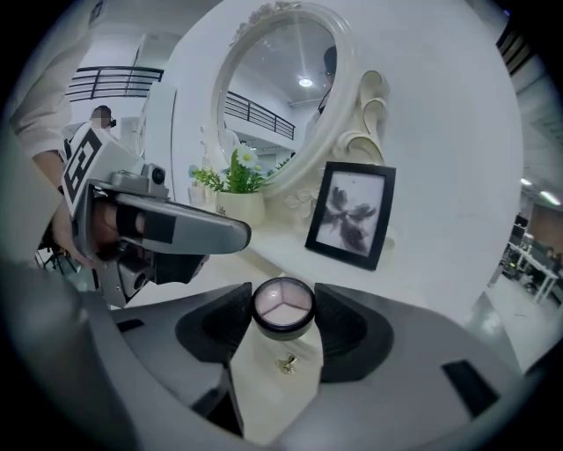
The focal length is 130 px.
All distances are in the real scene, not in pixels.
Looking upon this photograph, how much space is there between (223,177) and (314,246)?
0.260 meters

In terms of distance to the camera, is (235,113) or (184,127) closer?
(184,127)

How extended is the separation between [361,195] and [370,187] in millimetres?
20

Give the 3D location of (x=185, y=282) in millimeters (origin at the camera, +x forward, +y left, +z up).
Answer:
(120, 108, -66)

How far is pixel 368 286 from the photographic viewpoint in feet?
0.476

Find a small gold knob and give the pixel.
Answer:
(287, 361)

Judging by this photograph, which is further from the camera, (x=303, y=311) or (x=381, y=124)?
(x=381, y=124)

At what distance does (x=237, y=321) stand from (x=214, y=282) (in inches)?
8.76

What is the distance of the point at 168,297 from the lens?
0.626 feet

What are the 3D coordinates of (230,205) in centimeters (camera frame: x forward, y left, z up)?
(26.5, 11.1, 3.4)

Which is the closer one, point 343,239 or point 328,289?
point 328,289

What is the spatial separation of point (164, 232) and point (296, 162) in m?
0.253

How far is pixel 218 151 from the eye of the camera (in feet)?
1.429

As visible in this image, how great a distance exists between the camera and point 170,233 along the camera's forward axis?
74mm

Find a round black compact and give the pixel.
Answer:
(283, 308)

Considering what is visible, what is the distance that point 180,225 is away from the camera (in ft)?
0.250

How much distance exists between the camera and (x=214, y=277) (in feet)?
0.857

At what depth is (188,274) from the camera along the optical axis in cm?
11.7

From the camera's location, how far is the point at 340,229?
196 millimetres
